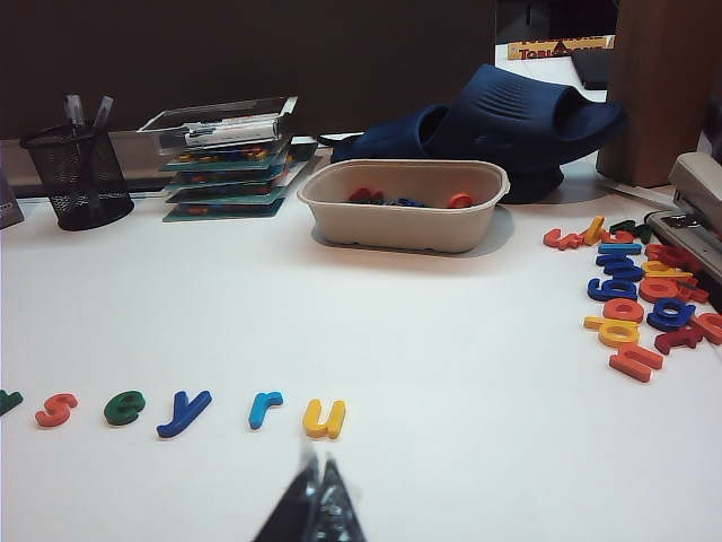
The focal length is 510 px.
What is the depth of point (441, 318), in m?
0.373
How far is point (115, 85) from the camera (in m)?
0.719
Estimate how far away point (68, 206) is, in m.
0.572
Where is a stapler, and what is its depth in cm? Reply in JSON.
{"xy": [693, 228], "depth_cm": 42.1}
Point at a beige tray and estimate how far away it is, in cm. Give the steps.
Location: (440, 228)
Opposite edges: (307, 204), (493, 206)
Span in the image = sqrt((493 - 307)^2 + (206 - 204)^2) = 186 px
True span ≈ 16.0 cm
Depth = focal length * true span / span in the image = 510 * 16.0 / 186 = 43.9 cm
